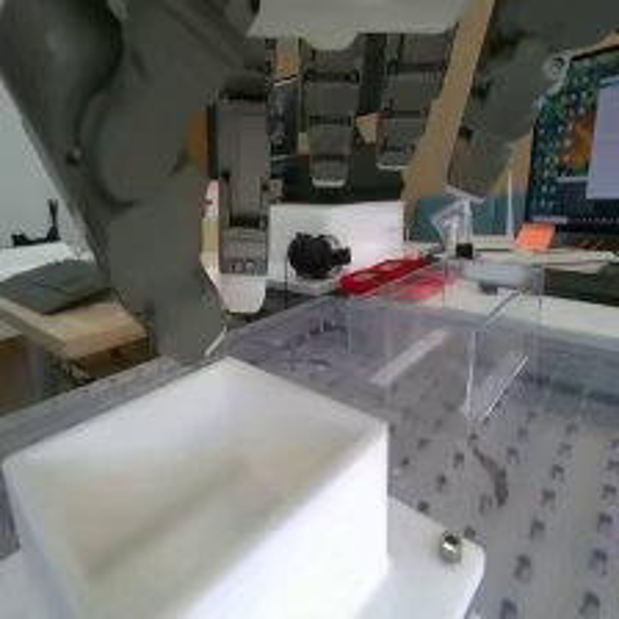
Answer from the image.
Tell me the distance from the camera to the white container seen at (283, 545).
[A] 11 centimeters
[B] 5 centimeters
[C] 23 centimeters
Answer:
[A]
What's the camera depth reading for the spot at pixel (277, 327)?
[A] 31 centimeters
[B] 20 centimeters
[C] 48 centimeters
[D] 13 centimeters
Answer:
[C]
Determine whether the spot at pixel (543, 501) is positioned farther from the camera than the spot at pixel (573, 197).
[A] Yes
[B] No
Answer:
[B]
